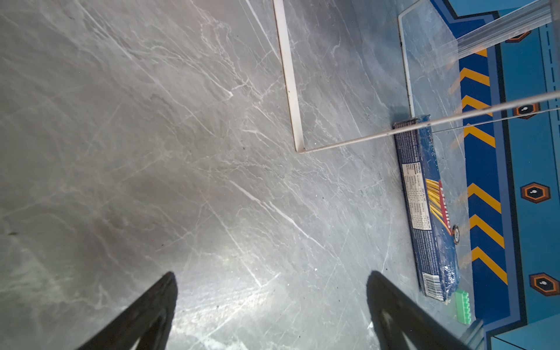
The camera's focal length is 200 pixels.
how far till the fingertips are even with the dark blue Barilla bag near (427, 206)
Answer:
Around 18 centimetres to go.
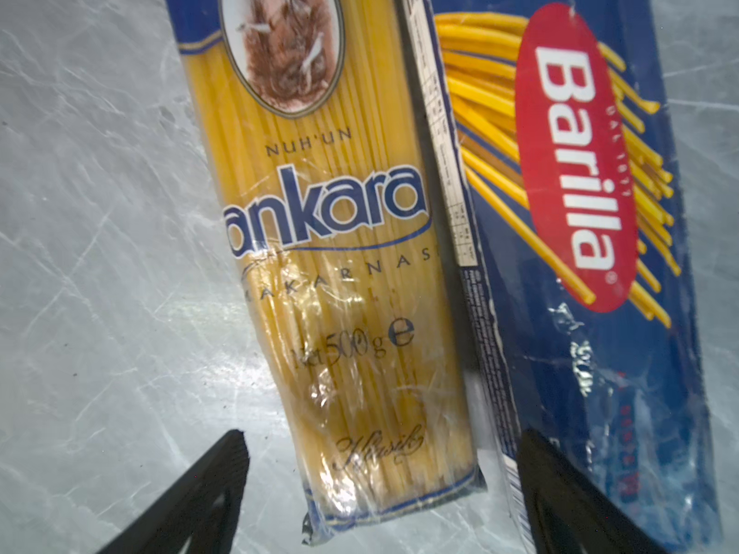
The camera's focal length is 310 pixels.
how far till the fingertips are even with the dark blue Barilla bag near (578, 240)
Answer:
Around 2 centimetres to go.
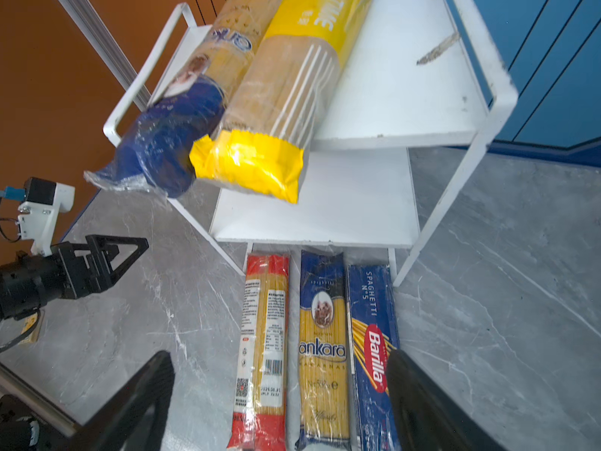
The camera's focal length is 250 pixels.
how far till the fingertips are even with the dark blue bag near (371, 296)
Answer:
Around 26 centimetres to go.
